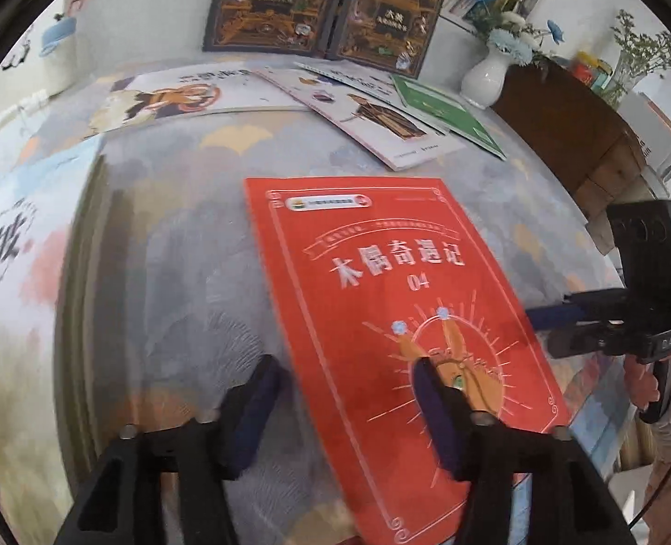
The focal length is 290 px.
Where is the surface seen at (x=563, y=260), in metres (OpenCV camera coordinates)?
(0.253, -0.017, 0.244)

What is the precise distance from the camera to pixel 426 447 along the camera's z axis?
0.351ft

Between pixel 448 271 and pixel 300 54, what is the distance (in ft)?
1.494

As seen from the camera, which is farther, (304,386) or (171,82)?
(171,82)

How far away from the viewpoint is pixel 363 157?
219mm

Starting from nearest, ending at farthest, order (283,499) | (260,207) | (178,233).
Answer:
1. (283,499)
2. (178,233)
3. (260,207)

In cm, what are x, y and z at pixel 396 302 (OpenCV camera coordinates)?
(3.2, 1.6, 14.7)

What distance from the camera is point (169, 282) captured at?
122mm

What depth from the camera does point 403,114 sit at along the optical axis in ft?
0.969

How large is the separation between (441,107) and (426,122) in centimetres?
10.9

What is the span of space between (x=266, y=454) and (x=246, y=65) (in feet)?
1.370

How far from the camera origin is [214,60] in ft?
0.995

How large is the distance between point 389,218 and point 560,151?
59.2 cm

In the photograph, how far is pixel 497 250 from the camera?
0.667 feet

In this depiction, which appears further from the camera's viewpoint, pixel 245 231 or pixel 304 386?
pixel 245 231

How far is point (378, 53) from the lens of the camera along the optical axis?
407mm

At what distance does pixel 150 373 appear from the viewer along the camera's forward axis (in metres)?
0.097

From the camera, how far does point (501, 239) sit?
0.215 metres

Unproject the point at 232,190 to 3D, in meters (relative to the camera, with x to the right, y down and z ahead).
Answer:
(-0.064, -0.051, 0.163)

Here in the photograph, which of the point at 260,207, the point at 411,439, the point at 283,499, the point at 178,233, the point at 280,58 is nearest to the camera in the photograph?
the point at 283,499

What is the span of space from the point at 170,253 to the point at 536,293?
10.30 inches

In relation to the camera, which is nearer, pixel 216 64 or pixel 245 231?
pixel 245 231

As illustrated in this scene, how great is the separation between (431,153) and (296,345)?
230 mm
